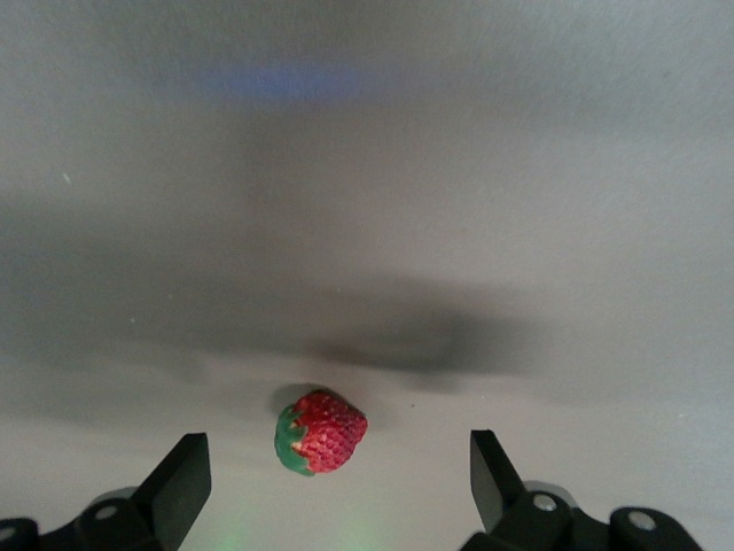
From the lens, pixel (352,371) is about 18.0 centimeters away.
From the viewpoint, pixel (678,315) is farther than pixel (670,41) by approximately 4.7 centimeters.
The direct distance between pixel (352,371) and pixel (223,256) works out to 6.9 centimeters.
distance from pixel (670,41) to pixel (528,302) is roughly 8.2 centimeters
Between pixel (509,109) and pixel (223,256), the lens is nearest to pixel (509,109).
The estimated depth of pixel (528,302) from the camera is 15.2 centimeters.
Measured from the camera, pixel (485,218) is 13.4 centimeters away.
